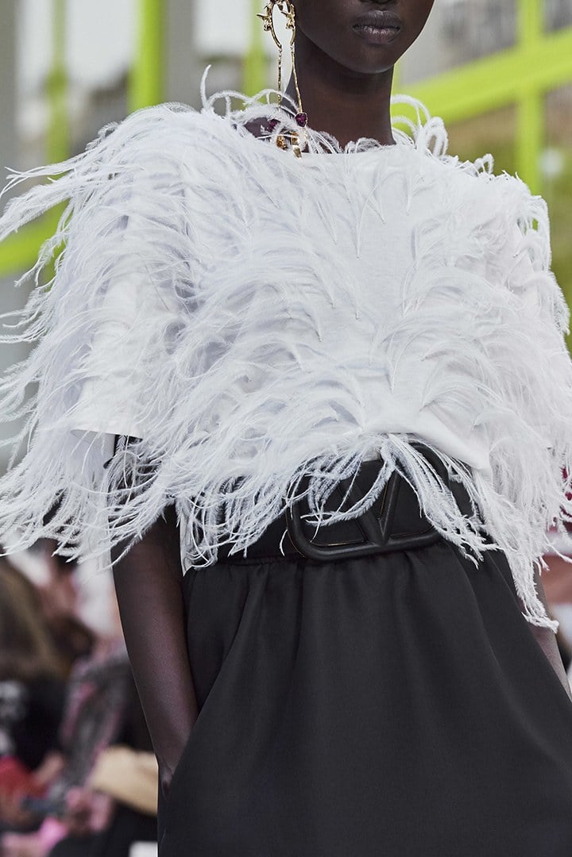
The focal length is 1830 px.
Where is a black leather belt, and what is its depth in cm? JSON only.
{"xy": [361, 531], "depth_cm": 167.3}
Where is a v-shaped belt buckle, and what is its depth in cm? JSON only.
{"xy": [366, 526], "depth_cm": 166.7}
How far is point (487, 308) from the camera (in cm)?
178.4
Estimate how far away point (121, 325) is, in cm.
171.1
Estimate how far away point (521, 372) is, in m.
1.816
